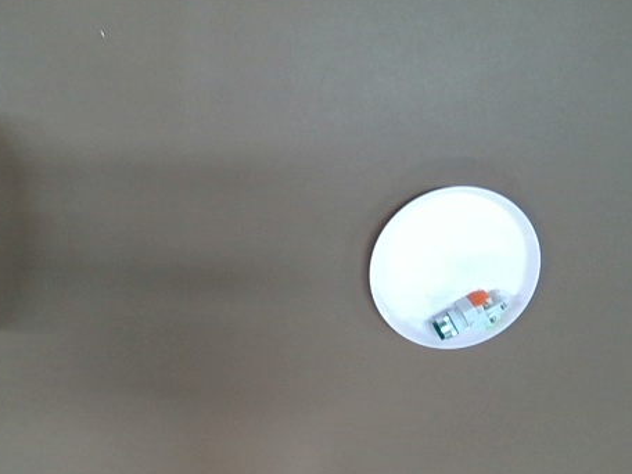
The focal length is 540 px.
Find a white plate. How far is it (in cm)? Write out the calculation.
Location: (459, 239)
Endpoints: (370, 267), (539, 267)
Apparent span = 539 − 370 = 169 px
True span ≈ 18.6 cm
Distance = focal length × true span ÷ apparent span = 540 × 18.6 ÷ 169 = 59.4 cm
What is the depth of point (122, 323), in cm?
65.0
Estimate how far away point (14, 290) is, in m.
0.643
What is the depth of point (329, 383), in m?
0.662
